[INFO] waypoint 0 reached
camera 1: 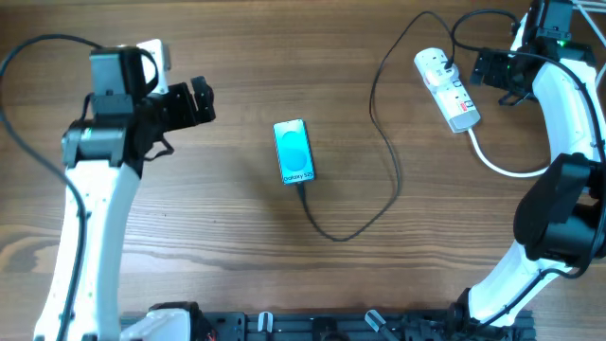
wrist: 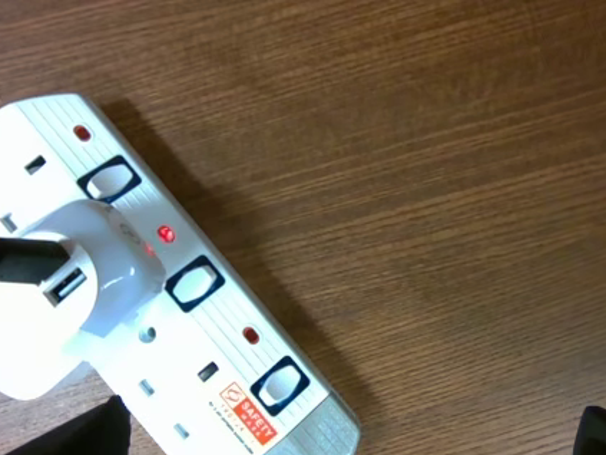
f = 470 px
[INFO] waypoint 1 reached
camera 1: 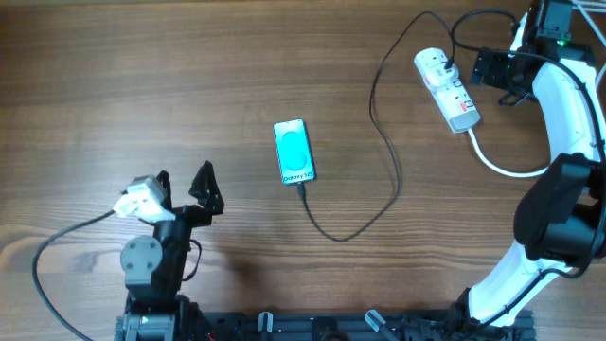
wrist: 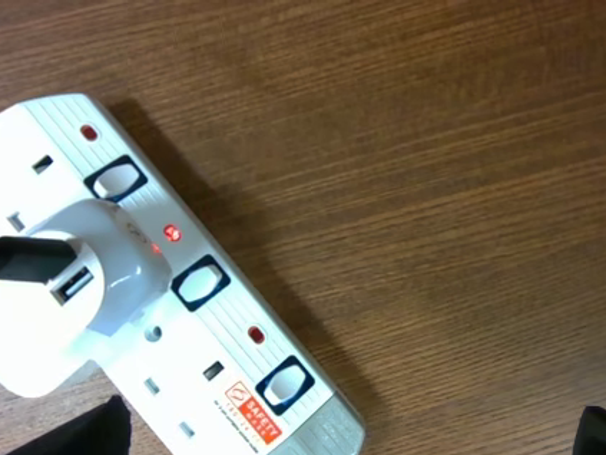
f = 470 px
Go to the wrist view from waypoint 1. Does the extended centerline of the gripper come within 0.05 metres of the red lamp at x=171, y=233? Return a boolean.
false
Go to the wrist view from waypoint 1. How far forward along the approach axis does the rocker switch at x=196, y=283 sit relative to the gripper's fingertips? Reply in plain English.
0.094 metres forward.
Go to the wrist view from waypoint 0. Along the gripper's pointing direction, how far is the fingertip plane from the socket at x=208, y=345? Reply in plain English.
Approximately 0.082 metres.
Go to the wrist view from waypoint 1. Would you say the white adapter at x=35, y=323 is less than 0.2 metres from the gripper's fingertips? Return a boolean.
true
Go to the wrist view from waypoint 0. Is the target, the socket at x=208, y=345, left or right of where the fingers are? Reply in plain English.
left
